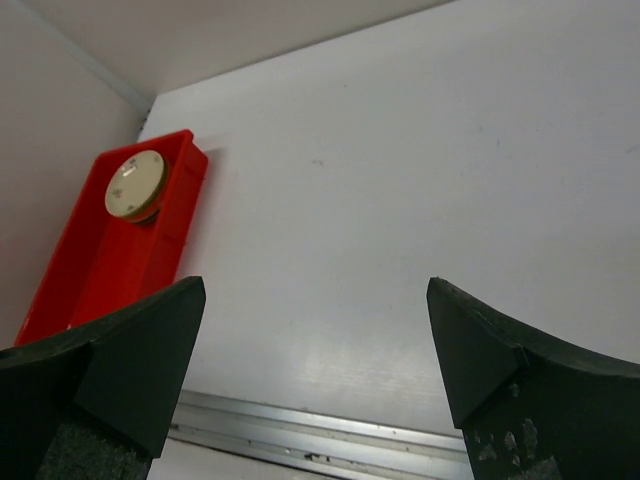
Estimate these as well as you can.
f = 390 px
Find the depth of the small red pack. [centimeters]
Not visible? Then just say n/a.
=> n/a
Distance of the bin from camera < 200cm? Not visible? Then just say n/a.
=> yep
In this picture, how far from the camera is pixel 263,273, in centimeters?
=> 61.4cm
